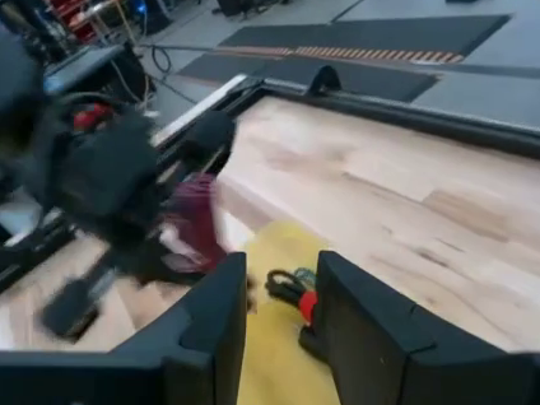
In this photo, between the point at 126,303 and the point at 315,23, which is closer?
the point at 126,303

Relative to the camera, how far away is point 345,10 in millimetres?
3528

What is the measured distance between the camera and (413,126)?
20.43 inches

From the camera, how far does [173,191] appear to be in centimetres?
27.3

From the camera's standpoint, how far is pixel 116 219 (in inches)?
9.54

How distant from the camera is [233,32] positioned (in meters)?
4.397

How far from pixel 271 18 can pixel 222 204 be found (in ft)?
13.512

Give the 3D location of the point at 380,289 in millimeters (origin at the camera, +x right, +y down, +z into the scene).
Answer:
(21, 17, 83)

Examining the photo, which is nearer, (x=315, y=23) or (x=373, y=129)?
(x=373, y=129)

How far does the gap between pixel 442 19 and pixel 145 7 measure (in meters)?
3.344

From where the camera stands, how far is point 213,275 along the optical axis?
89mm

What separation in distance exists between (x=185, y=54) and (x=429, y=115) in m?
4.307

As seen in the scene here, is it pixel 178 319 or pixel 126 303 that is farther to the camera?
pixel 126 303

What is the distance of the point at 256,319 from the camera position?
0.397 metres

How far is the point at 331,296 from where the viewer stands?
0.090m

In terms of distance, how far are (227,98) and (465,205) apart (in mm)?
523

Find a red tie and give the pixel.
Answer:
[307, 305]

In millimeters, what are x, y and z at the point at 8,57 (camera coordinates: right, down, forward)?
(-136, -75, 203)
